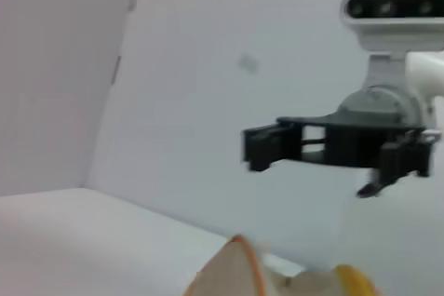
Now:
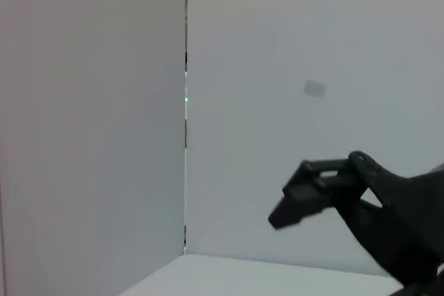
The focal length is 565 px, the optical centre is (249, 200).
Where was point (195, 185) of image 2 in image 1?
[113, 124]
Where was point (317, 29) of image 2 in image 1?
[266, 8]
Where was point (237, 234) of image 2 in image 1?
[141, 181]
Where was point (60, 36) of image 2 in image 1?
out of view
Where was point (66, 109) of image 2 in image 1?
out of view
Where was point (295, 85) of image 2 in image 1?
[232, 54]
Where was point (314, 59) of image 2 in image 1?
[256, 34]
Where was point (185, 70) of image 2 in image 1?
[133, 10]
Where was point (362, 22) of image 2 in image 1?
[307, 13]
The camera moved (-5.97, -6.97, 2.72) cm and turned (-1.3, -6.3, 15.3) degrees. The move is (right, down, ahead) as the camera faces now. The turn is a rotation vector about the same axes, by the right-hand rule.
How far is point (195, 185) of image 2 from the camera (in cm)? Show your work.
In image 1: (113, 124)
Lens distortion: small
With the camera's turn undone = (113, 124) rotated by (1.3, 6.3, -15.3) degrees = (160, 143)
Disparity in y = 143 - 185 = -42 px
Pixels from centre = 143 - 200 = -57 px
Depth = (focal length · move down - pixels from centre · move ahead) / disparity = (565 · (-6.97) - (-57) · 2.72) / (-42) = (-3938.05 - (-155.04)) / (-42) = -3783.01 / (-42) = 90.1 cm
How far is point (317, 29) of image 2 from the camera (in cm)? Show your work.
In image 1: (266, 8)
Lens distortion: small
With the camera's turn undone = (266, 8) rotated by (1.3, 6.3, -15.3) degrees = (274, -13)
Disparity in x = 274 - 317 = -43 px
Pixels from centre = 274 - 249 = 25 px
Depth = (focal length · move right - pixels from centre · move ahead) / disparity = (565 · (-5.97) - 25 · 2.72) / (-43) = (-3373.05 - 68) / (-43) = -3441.05 / (-43) = 80.0 cm
